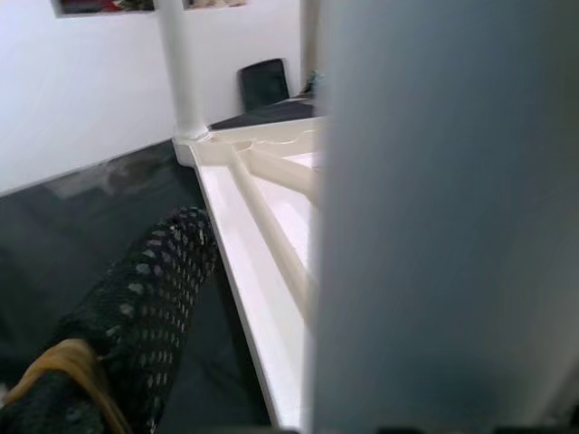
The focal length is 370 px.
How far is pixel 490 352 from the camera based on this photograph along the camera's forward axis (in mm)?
68

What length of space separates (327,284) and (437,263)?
0.020m

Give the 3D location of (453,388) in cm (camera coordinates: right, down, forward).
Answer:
(3.3, 3.5, 7.3)

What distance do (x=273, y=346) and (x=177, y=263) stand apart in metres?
0.176

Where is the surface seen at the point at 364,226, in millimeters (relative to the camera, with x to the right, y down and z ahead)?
(13, 2, 64)

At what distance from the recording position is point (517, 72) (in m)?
0.049

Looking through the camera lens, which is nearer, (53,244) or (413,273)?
(413,273)

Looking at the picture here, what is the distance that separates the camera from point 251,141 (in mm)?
500

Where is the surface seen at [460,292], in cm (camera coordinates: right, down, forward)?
(3.1, 1.4, 6.5)

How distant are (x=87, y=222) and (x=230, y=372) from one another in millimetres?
255

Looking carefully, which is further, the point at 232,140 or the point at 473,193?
the point at 232,140

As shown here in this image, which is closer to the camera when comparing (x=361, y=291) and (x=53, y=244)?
(x=361, y=291)

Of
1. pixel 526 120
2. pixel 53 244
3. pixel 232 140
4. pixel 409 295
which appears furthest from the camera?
pixel 232 140

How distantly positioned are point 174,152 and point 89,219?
215 mm

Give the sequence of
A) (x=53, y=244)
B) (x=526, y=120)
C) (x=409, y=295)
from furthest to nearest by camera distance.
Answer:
(x=53, y=244) > (x=409, y=295) > (x=526, y=120)

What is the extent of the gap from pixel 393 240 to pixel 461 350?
0.026 m

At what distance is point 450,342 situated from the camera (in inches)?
2.72

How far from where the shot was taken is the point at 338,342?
7.5 centimetres

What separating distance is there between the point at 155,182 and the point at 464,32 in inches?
19.00

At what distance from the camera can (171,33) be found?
0.435 meters

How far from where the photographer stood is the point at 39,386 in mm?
50

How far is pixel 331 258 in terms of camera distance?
68mm

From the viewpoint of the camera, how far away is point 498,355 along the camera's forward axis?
68mm
